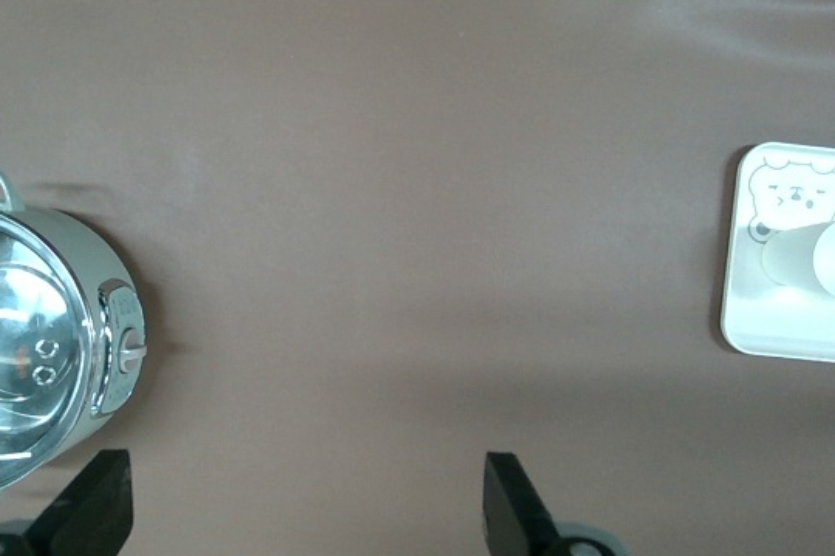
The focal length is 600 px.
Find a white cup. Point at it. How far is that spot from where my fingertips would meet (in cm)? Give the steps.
Where the fingertips would meet: pixel (307, 484), depth: about 16.4 cm
White cup: pixel (798, 255), depth: about 56.8 cm
Ahead = object depth - fingertip depth = 56.8 - 16.4 = 40.4 cm
Right of the fingertips: about 44.4 cm
Down from the fingertips: about -6.5 cm
Total distance = sqrt(ahead^2 + right^2 + down^2) = sqrt(40.4^2 + 44.4^2 + (-6.5)^2) = 60.4 cm
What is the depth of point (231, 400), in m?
0.621
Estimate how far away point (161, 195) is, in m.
0.618
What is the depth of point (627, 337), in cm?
62.5
